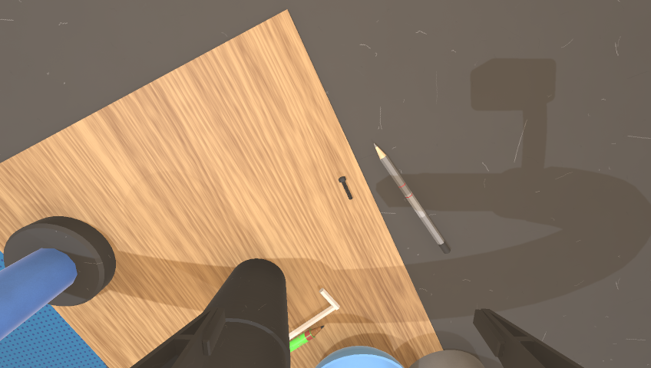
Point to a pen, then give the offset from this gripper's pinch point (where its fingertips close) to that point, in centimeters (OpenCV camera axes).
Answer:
(304,338), offset (-3.2, 12.4, 22.0)

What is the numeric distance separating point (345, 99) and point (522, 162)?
0.184 metres

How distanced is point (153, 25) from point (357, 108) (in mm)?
182

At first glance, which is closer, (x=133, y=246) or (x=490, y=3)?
(x=490, y=3)

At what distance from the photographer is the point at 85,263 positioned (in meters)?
0.275

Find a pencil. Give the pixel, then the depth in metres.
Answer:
(412, 200), 0.286 metres

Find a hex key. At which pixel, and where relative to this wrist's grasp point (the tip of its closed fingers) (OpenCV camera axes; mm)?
(318, 316), offset (-16, 98, 217)

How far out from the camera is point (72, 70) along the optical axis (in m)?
0.247

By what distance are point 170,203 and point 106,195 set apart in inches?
2.33

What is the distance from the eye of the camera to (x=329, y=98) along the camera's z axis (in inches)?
10.31

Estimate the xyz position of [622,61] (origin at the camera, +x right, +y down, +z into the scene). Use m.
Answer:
(0.266, -0.110, 0.263)

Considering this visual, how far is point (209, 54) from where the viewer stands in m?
0.246

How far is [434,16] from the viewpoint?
24.6 centimetres

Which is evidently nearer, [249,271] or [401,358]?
[249,271]

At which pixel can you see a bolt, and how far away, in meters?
[345, 186], 0.279 meters

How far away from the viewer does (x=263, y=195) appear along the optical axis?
284mm

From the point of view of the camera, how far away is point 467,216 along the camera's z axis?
301 millimetres

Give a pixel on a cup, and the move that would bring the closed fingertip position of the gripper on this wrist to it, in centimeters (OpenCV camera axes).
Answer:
(258, 307), offset (-6.0, 4.8, 12.0)

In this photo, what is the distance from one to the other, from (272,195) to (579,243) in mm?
330

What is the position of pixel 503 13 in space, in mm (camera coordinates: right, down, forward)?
(151, -144, 248)

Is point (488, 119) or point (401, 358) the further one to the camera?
point (401, 358)

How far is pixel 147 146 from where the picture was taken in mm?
266
